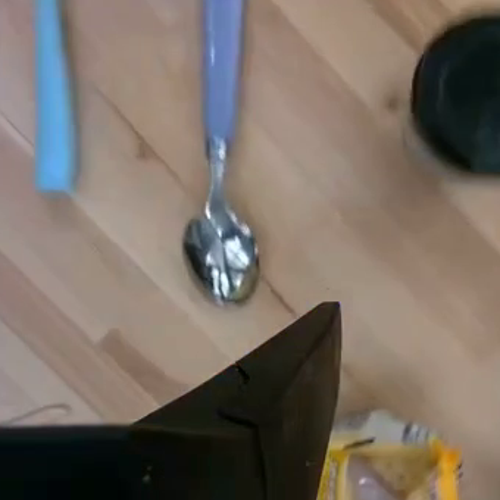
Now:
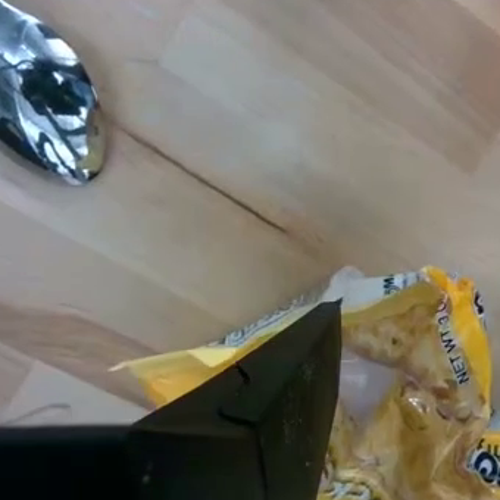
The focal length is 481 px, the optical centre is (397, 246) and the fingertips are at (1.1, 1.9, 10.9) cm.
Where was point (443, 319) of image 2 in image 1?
[433, 479]
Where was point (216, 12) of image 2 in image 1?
[344, 225]
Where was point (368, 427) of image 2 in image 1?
out of view
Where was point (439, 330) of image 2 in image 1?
[429, 486]
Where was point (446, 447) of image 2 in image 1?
out of view
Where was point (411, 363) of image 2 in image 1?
out of view
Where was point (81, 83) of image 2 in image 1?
[250, 245]
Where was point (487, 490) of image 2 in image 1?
out of view
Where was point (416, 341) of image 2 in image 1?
[414, 485]
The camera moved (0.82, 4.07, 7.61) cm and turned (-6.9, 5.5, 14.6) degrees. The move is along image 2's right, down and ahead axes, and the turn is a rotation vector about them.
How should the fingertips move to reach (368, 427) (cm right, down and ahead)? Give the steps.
Match in image 1: out of view, so can't triangulate
Estimated depth ≈ 13.3 cm
Right of the camera = (x − centre x) × depth ÷ focal length = (368 − 397) × 13.3 ÷ 481 = -0.8 cm
Down from the camera = (y − centre y) × depth ÷ focal length = (427 − 246) × 13.3 ÷ 481 = 5.0 cm
From the fingertips = (right, down, depth) − fingertips = (-0.8, 5.0, 13.3) − (1.1, 1.9, 10.9) = (-1.9, 3.1, 2.4) cm
Between the fingers? no
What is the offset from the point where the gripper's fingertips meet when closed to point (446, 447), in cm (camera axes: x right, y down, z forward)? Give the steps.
Match in image 1: out of view, so can't triangulate
Estimated depth ≈ 12.9 cm
Right of the camera = (x − centre x) × depth ÷ focal length = (446 − 397) × 12.9 ÷ 481 = 1.3 cm
Down from the camera = (y − centre y) × depth ÷ focal length = (447 − 246) × 12.9 ÷ 481 = 5.4 cm
From the fingertips = (right, down, depth) − fingertips = (1.3, 5.4, 12.9) − (1.1, 1.9, 10.9) = (0.2, 3.5, 2.0) cm
Between the fingers? no
